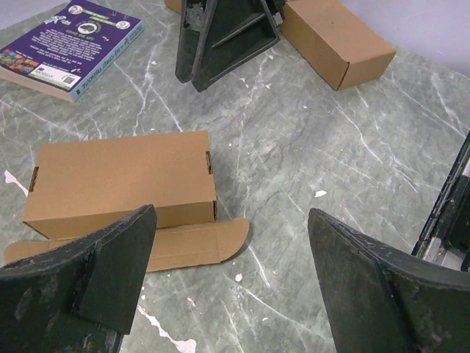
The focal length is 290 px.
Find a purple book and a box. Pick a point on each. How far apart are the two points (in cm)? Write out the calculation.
Purple book: at (59, 58), depth ≈ 42.6 cm
Box: at (345, 51), depth ≈ 42.2 cm
Difference in the image plane ≈ 42.6 cm
Depth difference = 42.6 - 42.2 = 0.4 cm
Straight-line distance = √(difference in the image plane² + depth difference²) = √(42.6² + 0.4²) = 42.6 cm
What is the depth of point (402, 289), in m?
0.065
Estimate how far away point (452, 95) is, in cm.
46.2
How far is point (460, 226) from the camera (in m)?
0.329
